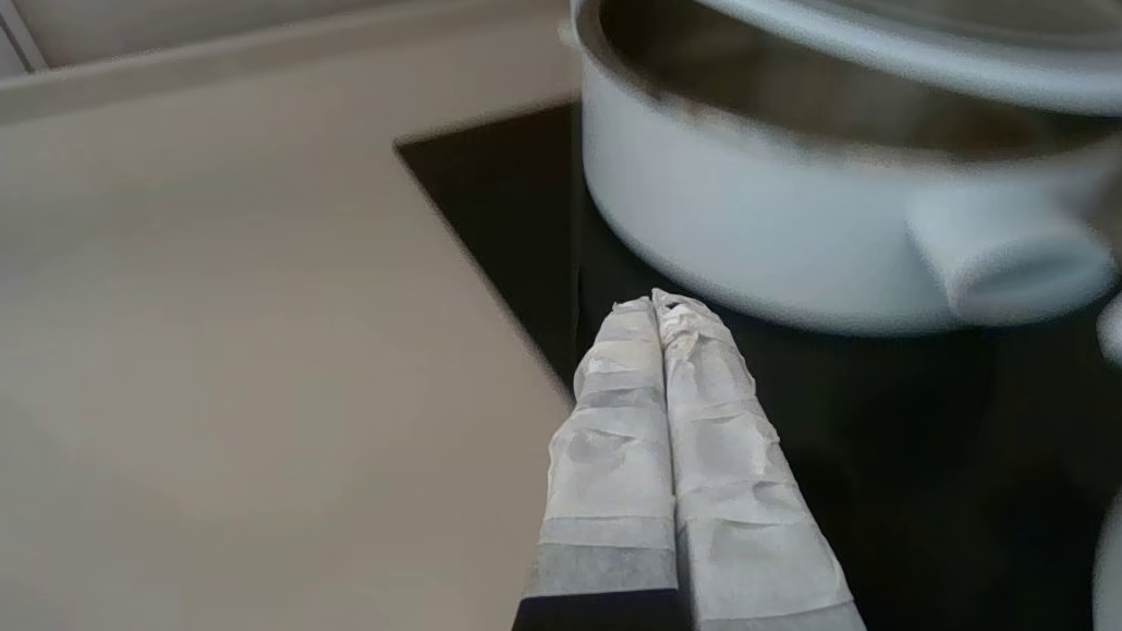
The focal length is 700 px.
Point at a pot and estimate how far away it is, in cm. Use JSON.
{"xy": [857, 199], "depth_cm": 31.7}
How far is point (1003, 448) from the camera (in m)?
0.314
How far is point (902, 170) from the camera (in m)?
0.304
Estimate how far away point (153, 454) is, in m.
0.310
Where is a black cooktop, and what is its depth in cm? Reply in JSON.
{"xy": [970, 436], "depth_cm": 31.9}
